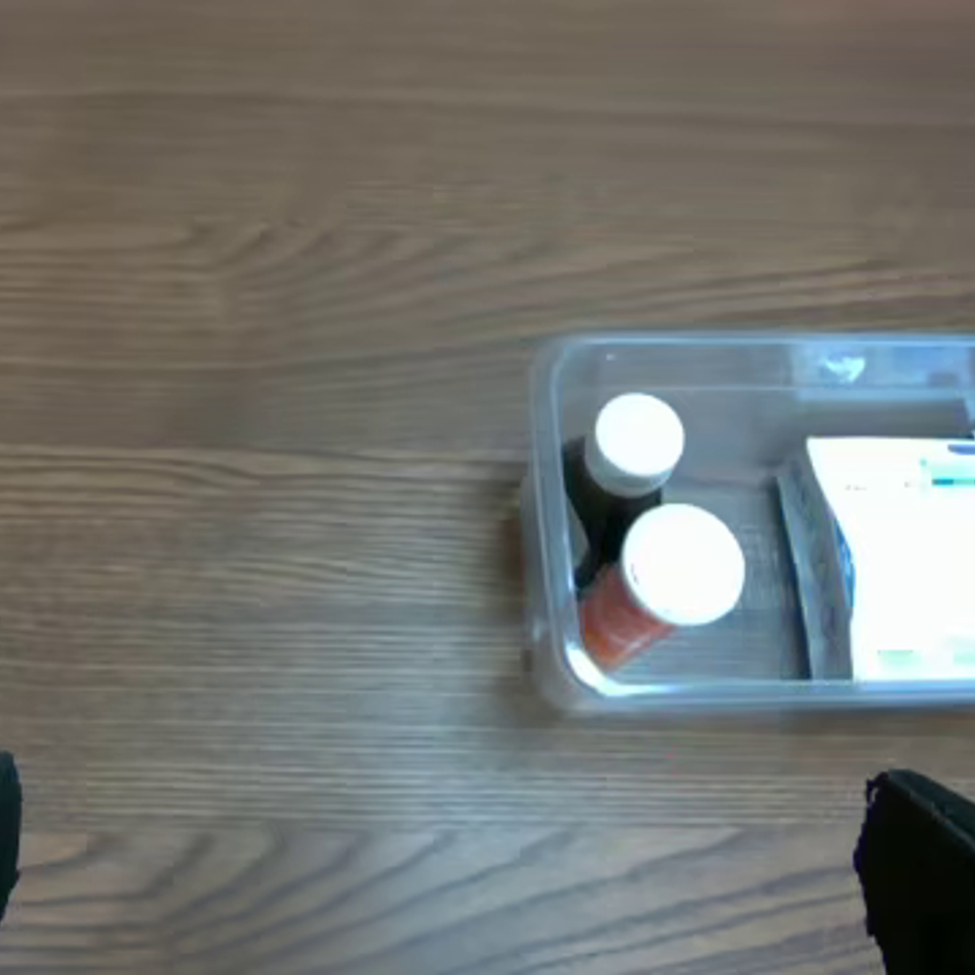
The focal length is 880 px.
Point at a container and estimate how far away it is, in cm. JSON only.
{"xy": [762, 391], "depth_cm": 35.2}
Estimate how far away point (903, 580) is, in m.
0.350
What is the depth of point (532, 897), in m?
0.337
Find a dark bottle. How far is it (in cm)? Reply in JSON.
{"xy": [616, 461], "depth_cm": 28.1}
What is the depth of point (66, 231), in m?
0.430
